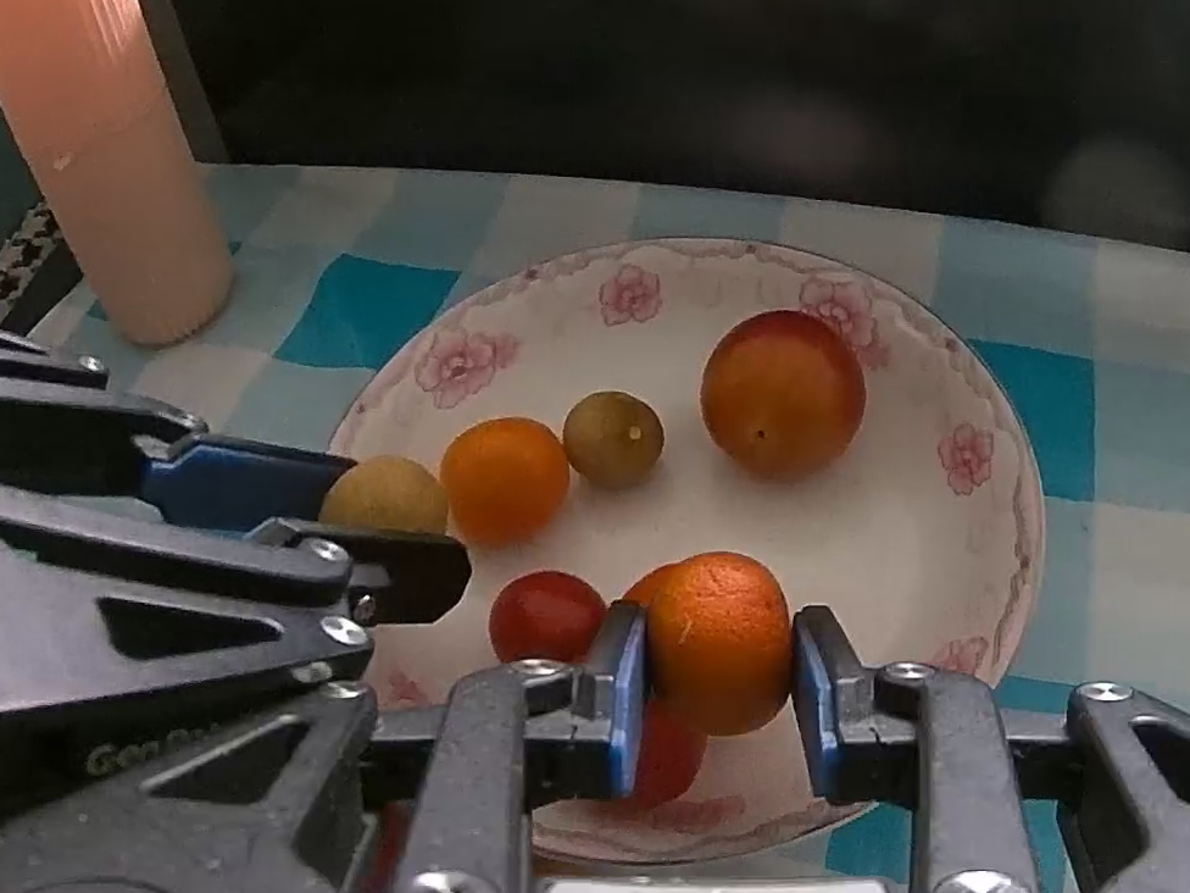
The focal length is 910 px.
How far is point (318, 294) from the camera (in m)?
0.320
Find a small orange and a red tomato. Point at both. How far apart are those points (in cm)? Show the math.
Small orange: pixel (501, 473), depth ≈ 22.1 cm
Red tomato: pixel (549, 611), depth ≈ 19.6 cm
Difference across the image ≈ 3.3 cm
Depth difference = 22.1 − 19.6 = 2.5 cm
Distance = √(difference across the image² + depth difference²) = √(3.3² + 2.5²) = 4.1 cm
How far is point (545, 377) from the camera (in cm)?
26.7
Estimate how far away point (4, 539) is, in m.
0.085
